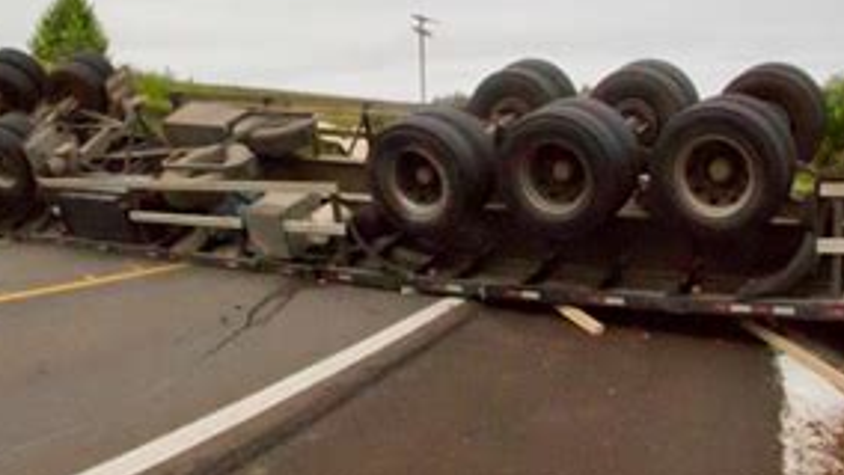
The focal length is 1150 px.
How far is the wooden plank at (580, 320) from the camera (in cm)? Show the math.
Edge pixels: (559, 305), (603, 333)
Actual size ≈ 36.0 cm
Size in the image = √((603 - 559)² + (333 - 305)²) = 52 px
Depth = focal length · actual size / size in the image = 1150 · 36.0 / 52 = 796.2 cm
